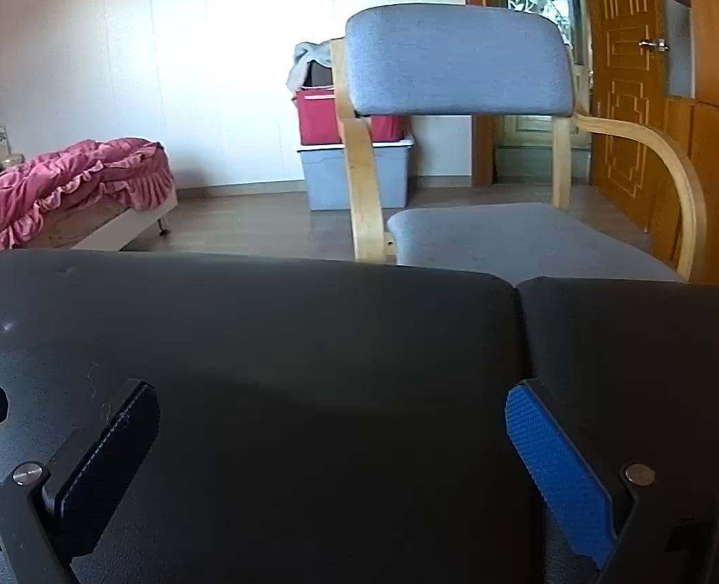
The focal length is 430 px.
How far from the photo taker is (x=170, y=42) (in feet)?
7.102

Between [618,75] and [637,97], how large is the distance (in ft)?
0.949

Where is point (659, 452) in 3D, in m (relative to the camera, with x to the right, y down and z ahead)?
(0.181, 0.099, 0.195)

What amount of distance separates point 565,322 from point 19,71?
375.8 cm

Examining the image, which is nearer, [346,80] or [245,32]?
[346,80]

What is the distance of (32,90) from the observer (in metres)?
2.249

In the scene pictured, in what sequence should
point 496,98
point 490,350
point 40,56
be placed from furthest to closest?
point 40,56, point 496,98, point 490,350

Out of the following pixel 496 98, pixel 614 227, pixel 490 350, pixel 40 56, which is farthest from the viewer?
pixel 40 56

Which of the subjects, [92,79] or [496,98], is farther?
[92,79]

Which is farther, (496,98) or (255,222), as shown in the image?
(255,222)

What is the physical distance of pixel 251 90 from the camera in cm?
232.6

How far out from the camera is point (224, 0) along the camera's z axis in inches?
80.24

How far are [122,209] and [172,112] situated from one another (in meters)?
1.156

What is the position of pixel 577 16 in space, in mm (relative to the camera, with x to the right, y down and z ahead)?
(1603, -1886, 2248)

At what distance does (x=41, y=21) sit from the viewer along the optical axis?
1.993 m

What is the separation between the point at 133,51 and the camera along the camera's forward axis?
7.160 ft

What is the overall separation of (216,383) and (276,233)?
1913 millimetres

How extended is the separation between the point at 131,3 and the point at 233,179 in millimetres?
1461

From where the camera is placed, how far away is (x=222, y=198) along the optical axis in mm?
2688

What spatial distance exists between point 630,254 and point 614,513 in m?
0.667

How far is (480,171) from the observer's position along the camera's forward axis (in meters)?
2.426

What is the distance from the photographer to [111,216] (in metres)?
1.527

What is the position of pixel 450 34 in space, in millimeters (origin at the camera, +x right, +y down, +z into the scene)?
(195, -515, 732)
